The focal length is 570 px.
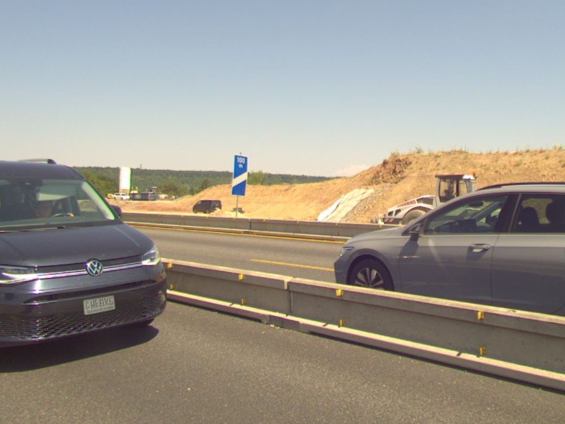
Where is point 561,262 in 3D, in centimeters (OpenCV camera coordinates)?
(244, 44, 472)

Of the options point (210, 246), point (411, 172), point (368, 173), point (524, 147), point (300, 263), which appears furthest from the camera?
point (368, 173)

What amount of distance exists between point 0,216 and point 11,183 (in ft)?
2.04

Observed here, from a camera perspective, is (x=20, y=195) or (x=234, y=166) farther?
(x=234, y=166)

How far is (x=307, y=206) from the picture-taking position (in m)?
71.7

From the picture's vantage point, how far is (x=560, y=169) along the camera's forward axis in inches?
1508

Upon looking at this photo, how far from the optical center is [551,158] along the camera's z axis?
4014 centimetres

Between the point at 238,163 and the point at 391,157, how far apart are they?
4282 cm

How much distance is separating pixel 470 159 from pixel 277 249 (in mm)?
35924

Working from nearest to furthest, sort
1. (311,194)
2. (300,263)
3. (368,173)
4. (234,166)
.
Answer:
(300,263) → (234,166) → (368,173) → (311,194)

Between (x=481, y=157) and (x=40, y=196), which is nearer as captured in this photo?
(x=40, y=196)

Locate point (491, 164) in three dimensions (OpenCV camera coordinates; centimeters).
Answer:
(1673, -366, 4344)

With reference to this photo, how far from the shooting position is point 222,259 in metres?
11.9

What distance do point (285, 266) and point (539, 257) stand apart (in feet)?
20.4

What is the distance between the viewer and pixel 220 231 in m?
18.9

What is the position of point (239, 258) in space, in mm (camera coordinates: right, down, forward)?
(-854, 922, 12093)

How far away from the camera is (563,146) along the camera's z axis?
40972mm

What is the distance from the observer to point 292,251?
517 inches

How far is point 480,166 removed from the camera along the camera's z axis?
4379 centimetres

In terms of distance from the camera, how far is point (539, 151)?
4148cm

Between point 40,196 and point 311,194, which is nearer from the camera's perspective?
point 40,196

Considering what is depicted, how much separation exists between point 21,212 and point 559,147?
41570 millimetres

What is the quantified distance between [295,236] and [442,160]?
34659 mm
